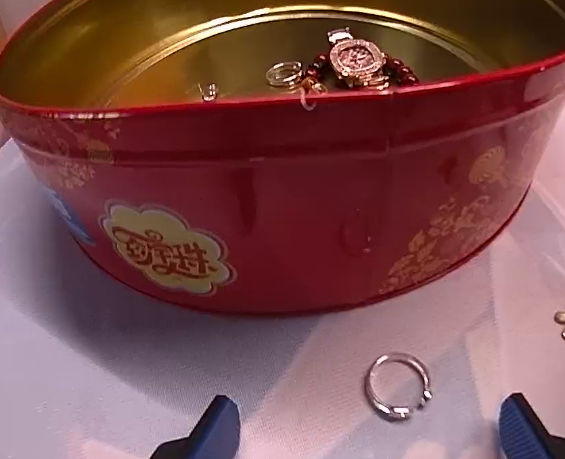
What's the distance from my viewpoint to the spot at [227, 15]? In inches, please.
11
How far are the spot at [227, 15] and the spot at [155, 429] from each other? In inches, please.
11
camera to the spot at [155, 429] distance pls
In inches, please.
5
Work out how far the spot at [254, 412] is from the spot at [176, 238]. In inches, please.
2
